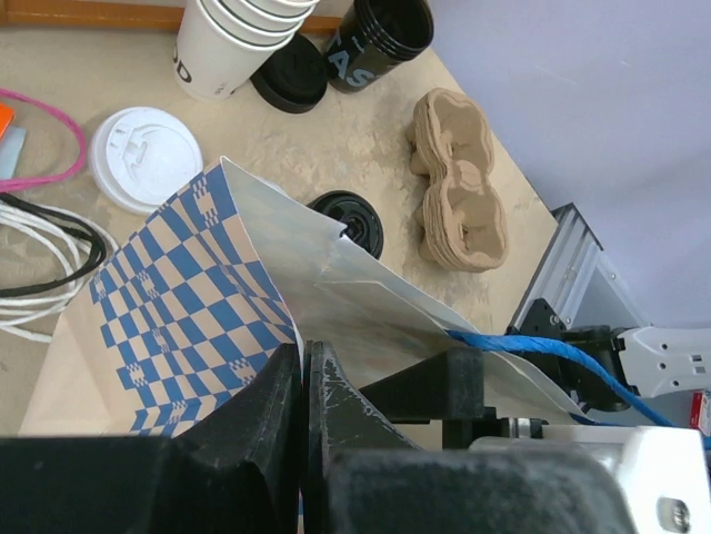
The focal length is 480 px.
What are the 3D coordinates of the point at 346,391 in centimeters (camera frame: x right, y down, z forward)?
(-0.2, 2.6, 10.0)

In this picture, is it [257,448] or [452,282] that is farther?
[452,282]

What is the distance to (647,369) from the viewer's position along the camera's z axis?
469mm

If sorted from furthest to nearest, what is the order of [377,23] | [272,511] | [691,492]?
[377,23]
[691,492]
[272,511]

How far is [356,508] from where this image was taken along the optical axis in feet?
0.099

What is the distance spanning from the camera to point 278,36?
36.2 cm

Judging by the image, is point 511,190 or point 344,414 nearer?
point 344,414

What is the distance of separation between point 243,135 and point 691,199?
2.000 feet

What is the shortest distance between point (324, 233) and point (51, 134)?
1.079ft

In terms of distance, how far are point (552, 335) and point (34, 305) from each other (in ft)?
1.976

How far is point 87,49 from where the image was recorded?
1.304 feet

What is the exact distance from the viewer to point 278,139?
1.616ft

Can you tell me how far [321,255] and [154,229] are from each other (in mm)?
60

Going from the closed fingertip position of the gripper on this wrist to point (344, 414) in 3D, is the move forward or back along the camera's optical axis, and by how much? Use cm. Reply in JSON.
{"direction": "back", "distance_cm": 6.0}

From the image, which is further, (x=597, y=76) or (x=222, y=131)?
(x=597, y=76)

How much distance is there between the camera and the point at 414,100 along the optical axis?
2.068 feet

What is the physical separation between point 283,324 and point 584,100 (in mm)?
667

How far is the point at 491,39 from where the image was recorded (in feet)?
2.222

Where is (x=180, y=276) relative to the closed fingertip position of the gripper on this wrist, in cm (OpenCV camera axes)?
(-4.7, -2.3, 1.8)

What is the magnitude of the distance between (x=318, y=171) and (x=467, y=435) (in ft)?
1.271

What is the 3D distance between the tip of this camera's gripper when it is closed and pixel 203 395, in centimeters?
6.0

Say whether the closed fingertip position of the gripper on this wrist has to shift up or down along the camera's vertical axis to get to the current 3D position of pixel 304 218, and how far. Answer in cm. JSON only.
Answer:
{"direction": "up", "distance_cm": 4.2}

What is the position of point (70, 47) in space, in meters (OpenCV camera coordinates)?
(-0.241, -0.185, 0.390)

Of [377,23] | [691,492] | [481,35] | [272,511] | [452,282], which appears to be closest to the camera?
[272,511]

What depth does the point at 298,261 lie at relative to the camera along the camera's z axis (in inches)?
6.52

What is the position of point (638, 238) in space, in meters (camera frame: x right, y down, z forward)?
(0.435, -0.043, 0.754)

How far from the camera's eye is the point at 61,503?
2.9cm
